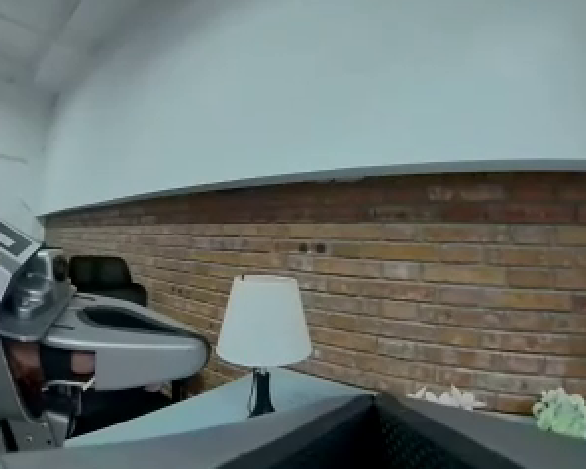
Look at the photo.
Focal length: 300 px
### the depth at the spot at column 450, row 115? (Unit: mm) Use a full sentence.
In camera coordinates, the spot at column 450, row 115 has a depth of 610 millimeters.

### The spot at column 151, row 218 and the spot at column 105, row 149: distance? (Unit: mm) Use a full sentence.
The Euclidean distance from the spot at column 151, row 218 to the spot at column 105, row 149 measures 722 millimeters.

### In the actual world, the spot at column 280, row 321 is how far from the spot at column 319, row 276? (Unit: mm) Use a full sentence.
The Euclidean distance from the spot at column 280, row 321 to the spot at column 319, row 276 measures 363 millimeters.

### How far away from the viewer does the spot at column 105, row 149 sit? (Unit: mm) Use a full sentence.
The spot at column 105, row 149 lies at roughly 1915 millimeters from the camera.

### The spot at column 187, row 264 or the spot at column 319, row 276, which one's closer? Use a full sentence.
The spot at column 319, row 276 and the spot at column 187, row 264 differ in depth, and the closer of them is the spot at column 319, row 276.

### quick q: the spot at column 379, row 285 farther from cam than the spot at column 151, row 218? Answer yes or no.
no

